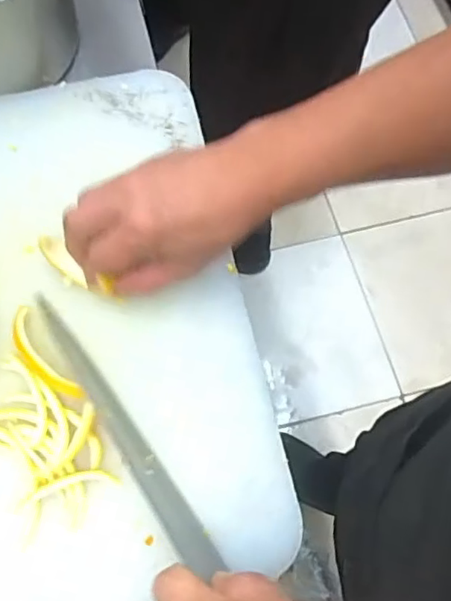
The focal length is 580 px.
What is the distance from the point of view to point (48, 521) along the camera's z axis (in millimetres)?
372

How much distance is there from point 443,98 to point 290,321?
101.0 cm

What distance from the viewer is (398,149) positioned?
338mm

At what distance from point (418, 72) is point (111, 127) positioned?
0.766 ft

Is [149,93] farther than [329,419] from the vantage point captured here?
No

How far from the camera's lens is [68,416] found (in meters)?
0.38

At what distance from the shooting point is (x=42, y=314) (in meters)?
0.39

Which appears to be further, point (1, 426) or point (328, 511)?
point (328, 511)

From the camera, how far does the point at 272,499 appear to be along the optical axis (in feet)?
1.21

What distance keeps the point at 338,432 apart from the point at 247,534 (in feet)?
3.01

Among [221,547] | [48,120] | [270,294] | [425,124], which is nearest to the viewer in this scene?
[425,124]

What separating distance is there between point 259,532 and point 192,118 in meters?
0.30

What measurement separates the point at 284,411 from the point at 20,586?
0.94 meters

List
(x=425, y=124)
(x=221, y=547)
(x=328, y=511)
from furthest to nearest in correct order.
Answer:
(x=328, y=511), (x=221, y=547), (x=425, y=124)

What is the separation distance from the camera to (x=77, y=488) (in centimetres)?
35.7

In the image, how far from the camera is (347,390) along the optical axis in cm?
128.9

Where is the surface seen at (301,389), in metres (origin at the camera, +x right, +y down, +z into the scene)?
(0.164, 0.194, 1.277)

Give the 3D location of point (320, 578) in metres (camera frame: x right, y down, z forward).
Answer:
(0.109, 0.321, 0.676)

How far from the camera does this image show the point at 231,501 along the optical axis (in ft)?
1.23

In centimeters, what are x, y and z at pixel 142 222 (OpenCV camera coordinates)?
(-4.8, -4.5, 33.1)

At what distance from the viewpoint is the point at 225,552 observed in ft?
1.19

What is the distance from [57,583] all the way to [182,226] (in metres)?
0.24

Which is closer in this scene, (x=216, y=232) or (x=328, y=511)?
(x=216, y=232)
